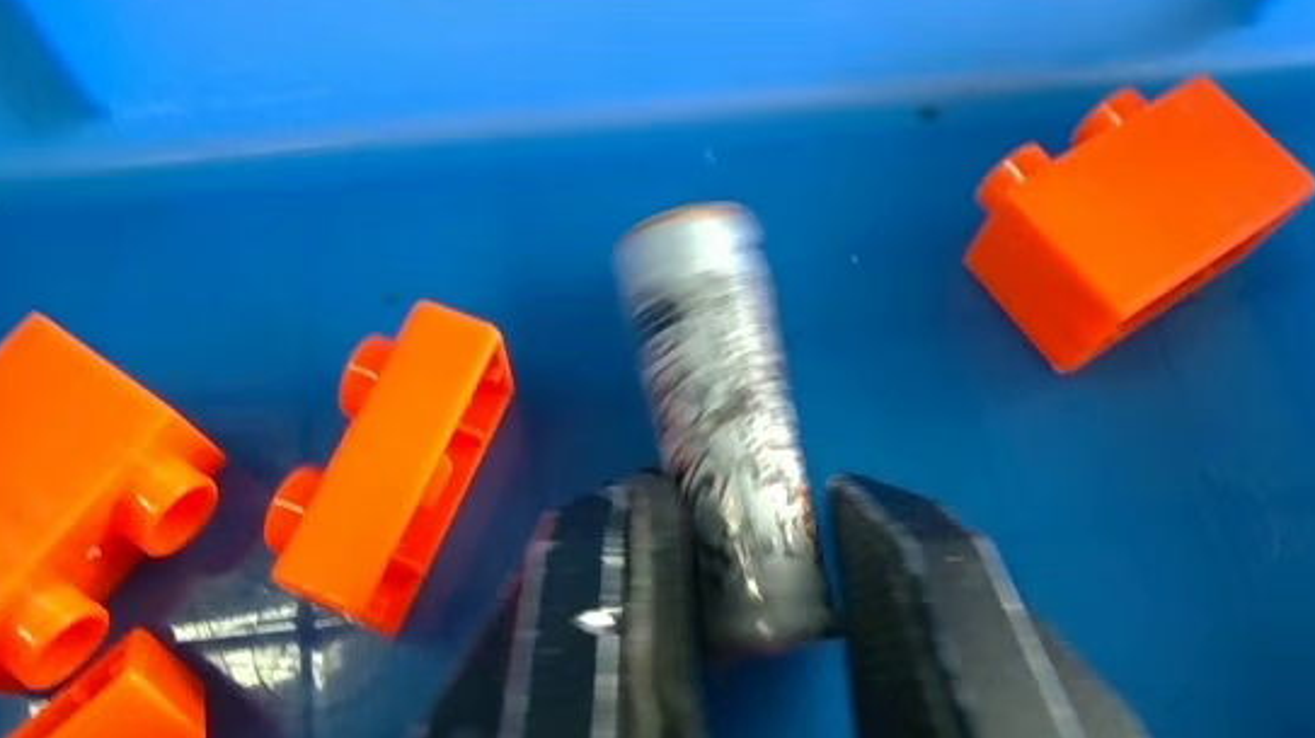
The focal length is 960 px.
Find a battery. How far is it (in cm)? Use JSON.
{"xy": [720, 410], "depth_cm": 9.3}
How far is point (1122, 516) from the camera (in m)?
0.102
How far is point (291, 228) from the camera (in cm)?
11.2
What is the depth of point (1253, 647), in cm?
9.6
